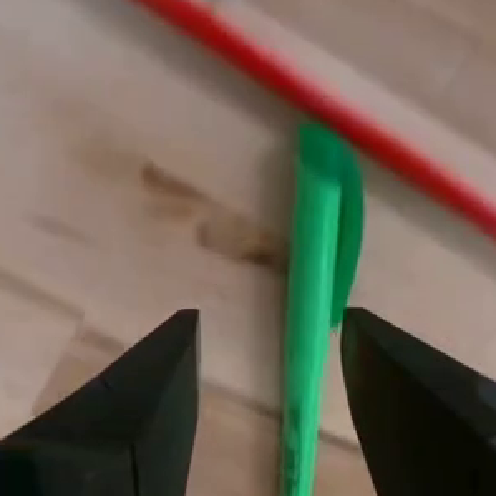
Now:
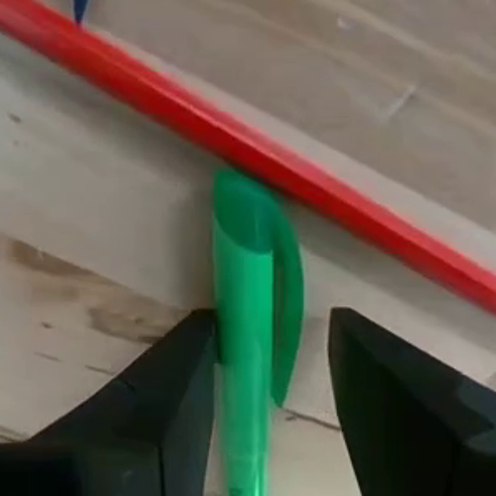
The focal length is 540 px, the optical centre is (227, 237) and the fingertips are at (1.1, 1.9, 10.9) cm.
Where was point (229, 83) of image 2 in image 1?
[326, 43]
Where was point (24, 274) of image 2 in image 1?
[148, 195]
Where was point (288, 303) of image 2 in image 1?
[348, 234]
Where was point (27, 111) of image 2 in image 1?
[161, 68]
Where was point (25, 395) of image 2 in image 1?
[133, 305]
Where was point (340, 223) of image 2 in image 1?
[399, 168]
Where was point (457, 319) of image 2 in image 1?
[484, 260]
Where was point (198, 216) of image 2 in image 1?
[286, 156]
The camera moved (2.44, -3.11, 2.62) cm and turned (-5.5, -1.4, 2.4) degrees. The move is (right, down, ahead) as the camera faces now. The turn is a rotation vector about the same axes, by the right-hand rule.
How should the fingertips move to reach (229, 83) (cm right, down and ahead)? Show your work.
Match in image 1: (326, 43)
Lens distortion: small
Without the rotation = (326, 43) rotated by (5.5, 1.4, -2.4) degrees = (334, -23)
Shift in y = -23 - 83 = -106 px
Pixels from centre = -23 - 237 = -260 px
Depth = (focal length * move down - pixels from centre * move ahead) / shift = (540 * (-3.11) - (-260) * 2.62) / (-106) = (-1679.4 - (-681.2)) / (-106) = -998.2 / (-106) = 9.4 cm
Right of the camera = (x - centre x) * depth / focal length = (229 - 227) * 9.4 / 540 = 0.0 cm
Down from the camera = (y - centre y) * depth / focal length = (83 - 237) * 9.4 / 540 = -2.7 cm
Offset = (right, down, depth) - fingertips = (0.0, -2.7, 9.4) - (1.1, 1.9, 10.9) = (-1.1, -4.6, -1.5) cm
If I closed now, would that point be between the fingertips? no
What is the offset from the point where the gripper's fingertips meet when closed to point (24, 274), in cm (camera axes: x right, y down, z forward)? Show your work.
Match in image 1: (148, 195)
Lens distortion: small
Without the rotation = (148, 195) rotated by (5.5, 1.4, -2.4) degrees = (158, 146)
Shift in x = 158 - 24 = 134 px
Pixels from centre = 158 - 227 = -69 px
Depth = (focal length * move right - pixels from centre * move ahead) / shift = (540 * 2.44 - (-69) * 2.62) / 134 = (1317.6 - (-180.78)) / 134 = 1498.38 / 134 = 11.2 cm
Right of the camera = (x - centre x) * depth / focal length = (24 - 227) * 11.2 / 540 = -4.2 cm
Down from the camera = (y - centre y) * depth / focal length = (274 - 237) * 11.2 / 540 = 0.8 cm
Offset = (right, down, depth) - fingertips = (-4.2, 0.8, 11.2) - (1.1, 1.9, 10.9) = (-5.3, -1.1, 0.3) cm
If I closed now, would that point be between the fingertips? no
